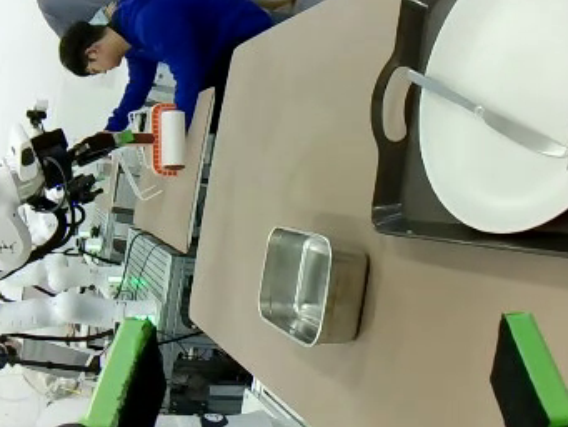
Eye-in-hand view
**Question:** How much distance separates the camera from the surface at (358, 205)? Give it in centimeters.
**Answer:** Approximately 72.1 centimetres.

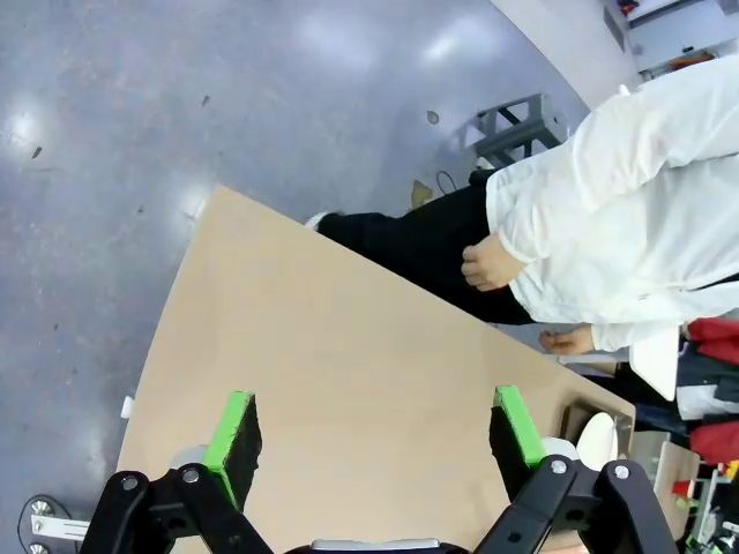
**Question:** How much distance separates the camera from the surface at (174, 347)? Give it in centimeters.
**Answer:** Approximately 37.8 centimetres.

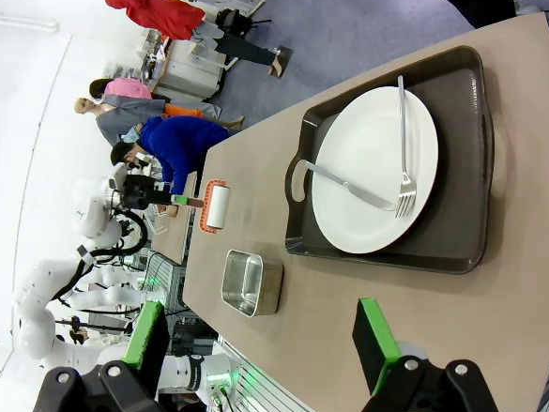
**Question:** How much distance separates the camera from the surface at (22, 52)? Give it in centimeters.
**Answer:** Approximately 375.8 centimetres.

